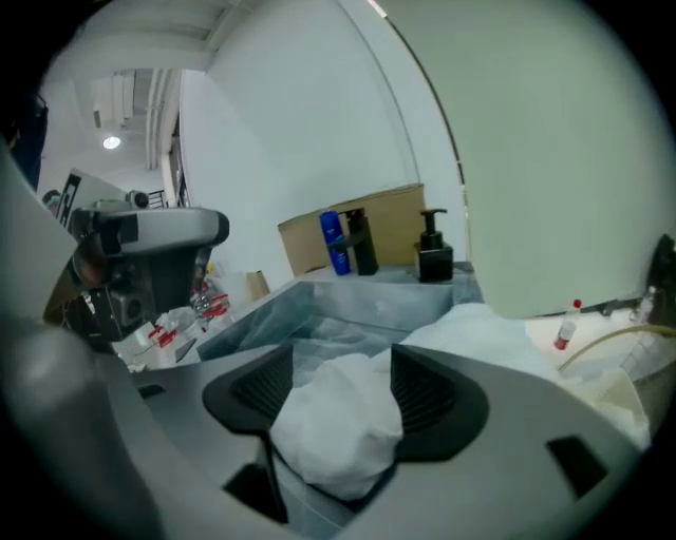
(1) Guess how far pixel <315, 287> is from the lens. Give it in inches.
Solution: approx. 18.4 inches
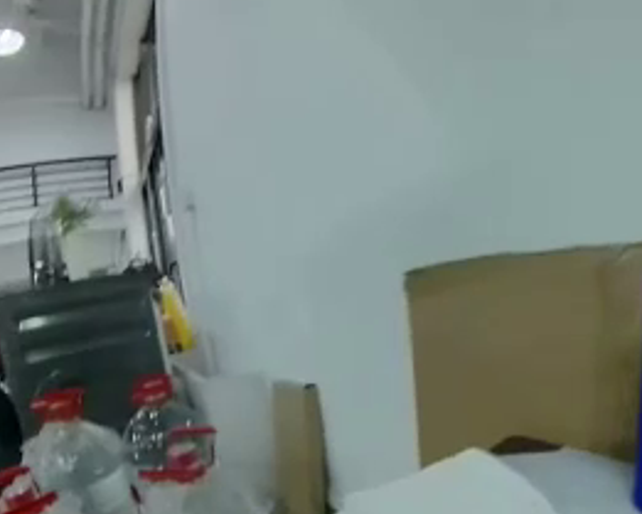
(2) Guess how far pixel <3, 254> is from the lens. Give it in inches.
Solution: approx. 187.6 inches
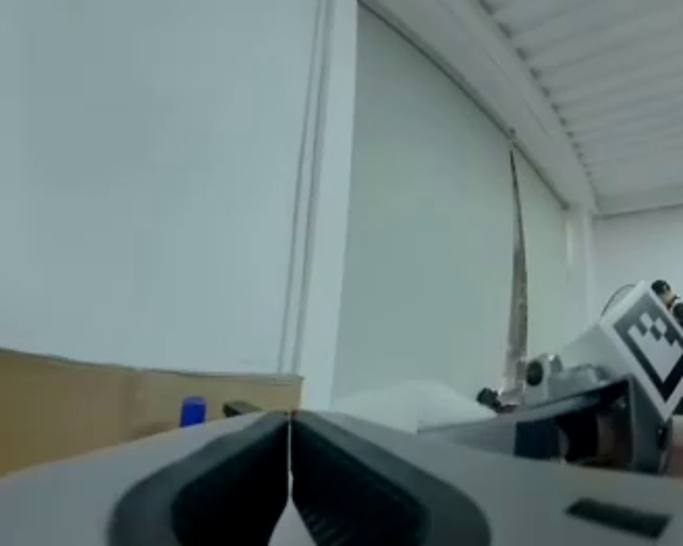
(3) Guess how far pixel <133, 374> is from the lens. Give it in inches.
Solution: approx. 15.9 inches
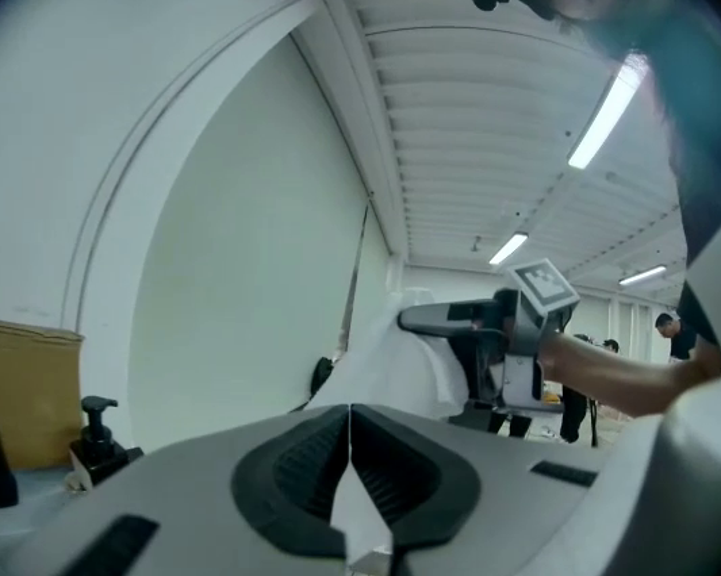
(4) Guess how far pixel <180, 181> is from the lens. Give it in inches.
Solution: approx. 16.2 inches
